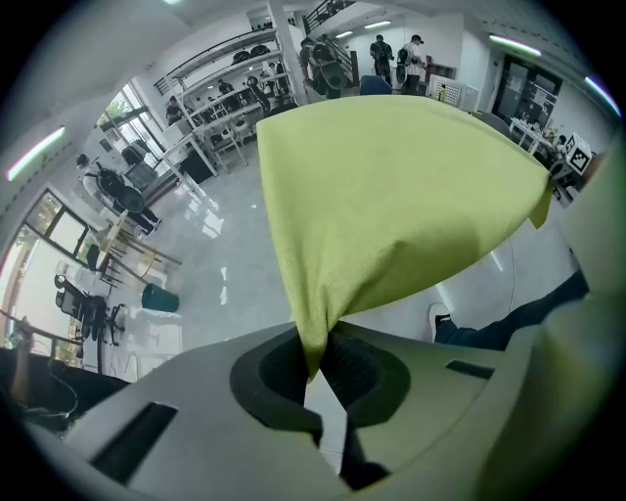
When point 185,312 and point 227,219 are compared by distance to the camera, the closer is point 185,312.
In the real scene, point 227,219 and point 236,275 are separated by 73 cm, point to point.
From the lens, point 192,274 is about 126 cm away.
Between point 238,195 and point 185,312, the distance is 144 cm.
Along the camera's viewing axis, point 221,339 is 92 cm out.
